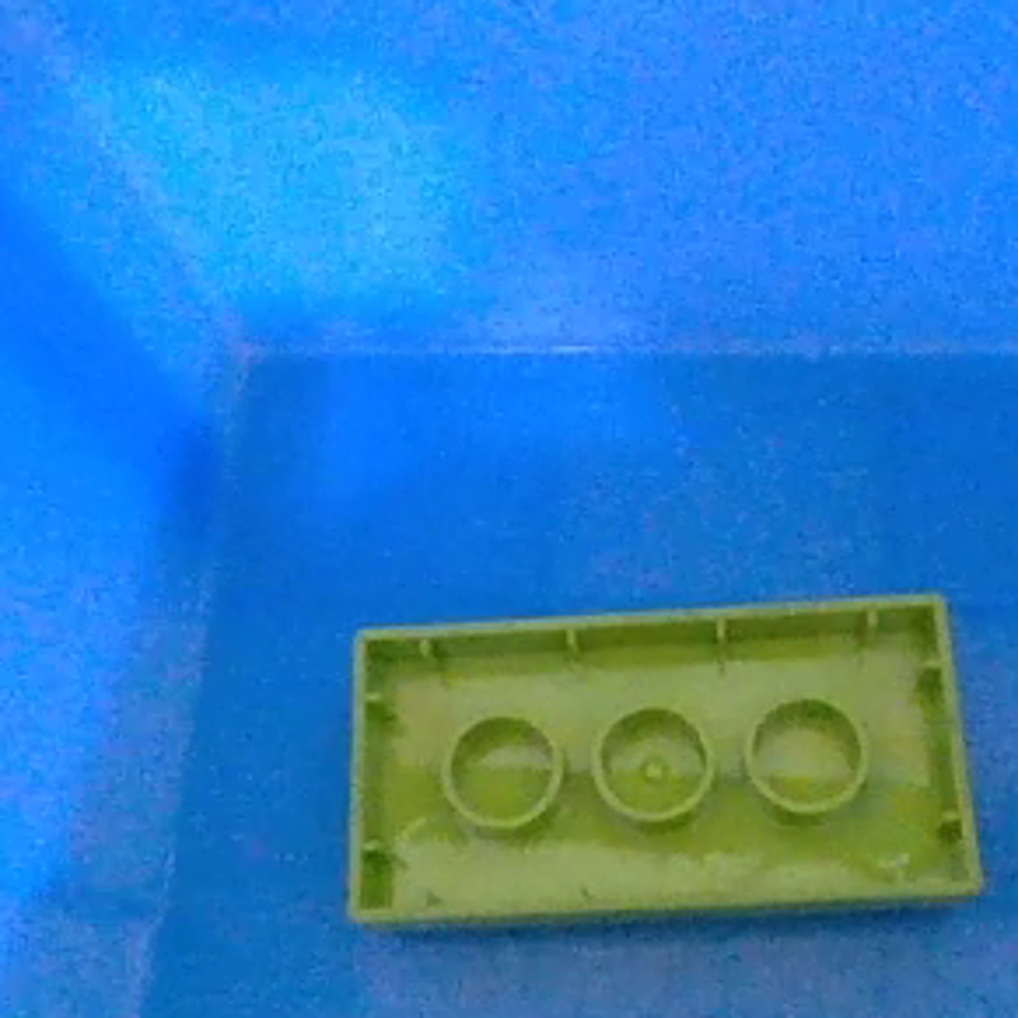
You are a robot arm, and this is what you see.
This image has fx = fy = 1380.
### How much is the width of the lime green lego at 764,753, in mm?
32 millimetres

